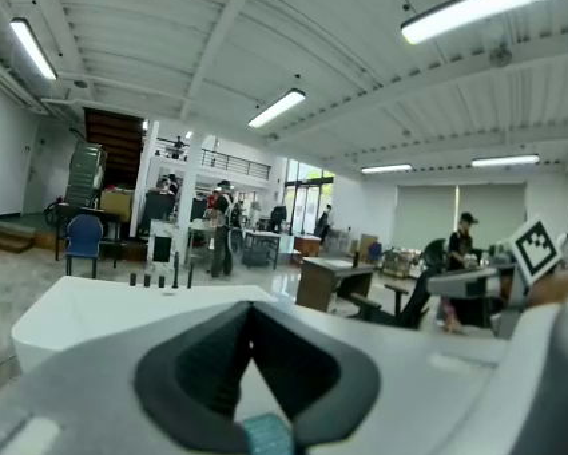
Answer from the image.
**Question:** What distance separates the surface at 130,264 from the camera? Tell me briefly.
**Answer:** Roughly 9 ft.

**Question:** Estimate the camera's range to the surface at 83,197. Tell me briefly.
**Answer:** The camera is 8 ft from the surface at 83,197.

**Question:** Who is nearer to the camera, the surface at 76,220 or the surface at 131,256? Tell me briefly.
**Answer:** The surface at 76,220, by the look of it.

